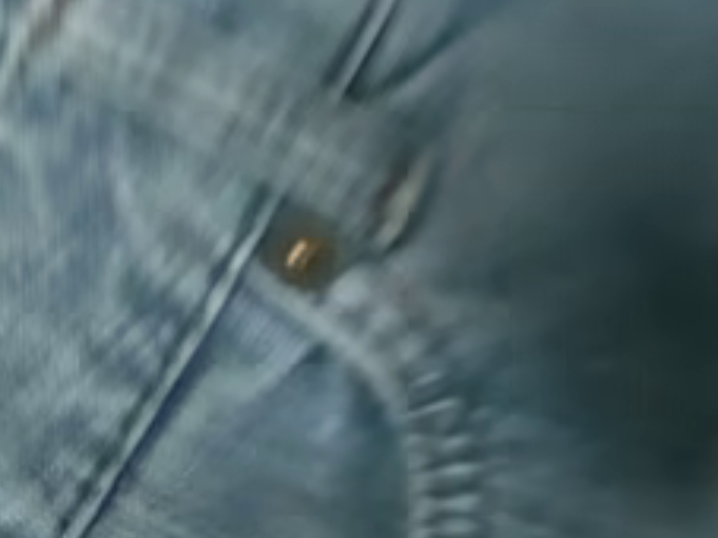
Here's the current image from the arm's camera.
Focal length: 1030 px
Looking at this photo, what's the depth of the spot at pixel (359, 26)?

Approximately 149 mm

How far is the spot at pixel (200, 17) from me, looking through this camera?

Approximately 142 mm

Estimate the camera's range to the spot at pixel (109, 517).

Approximately 148 mm

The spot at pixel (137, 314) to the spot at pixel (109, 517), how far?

Approximately 31 mm

